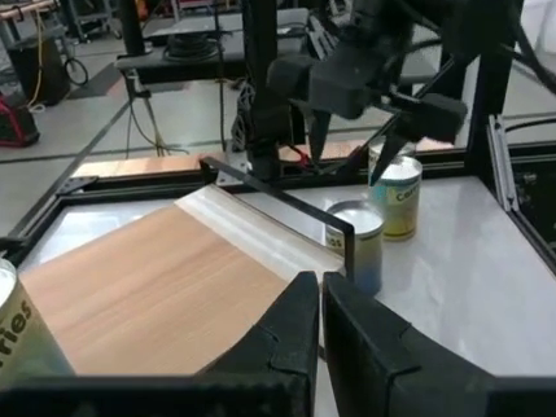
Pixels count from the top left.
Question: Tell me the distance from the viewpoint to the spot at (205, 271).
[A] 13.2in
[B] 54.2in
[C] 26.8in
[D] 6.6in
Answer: A

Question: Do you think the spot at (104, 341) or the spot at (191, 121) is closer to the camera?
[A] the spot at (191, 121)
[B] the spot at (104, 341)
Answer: B

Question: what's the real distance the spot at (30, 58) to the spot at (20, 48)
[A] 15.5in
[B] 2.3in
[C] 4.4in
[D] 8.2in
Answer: C

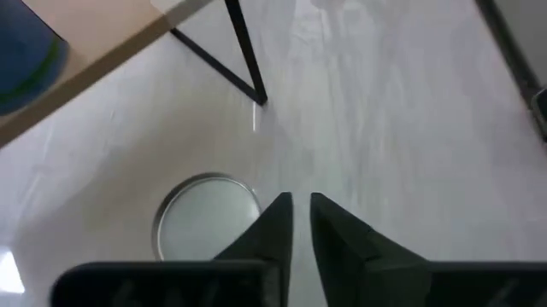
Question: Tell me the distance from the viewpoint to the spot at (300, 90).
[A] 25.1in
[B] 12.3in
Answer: B

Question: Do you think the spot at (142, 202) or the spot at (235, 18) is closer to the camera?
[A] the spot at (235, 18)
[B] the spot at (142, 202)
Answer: A

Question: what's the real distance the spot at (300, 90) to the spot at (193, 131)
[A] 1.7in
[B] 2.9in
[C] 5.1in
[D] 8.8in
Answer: C

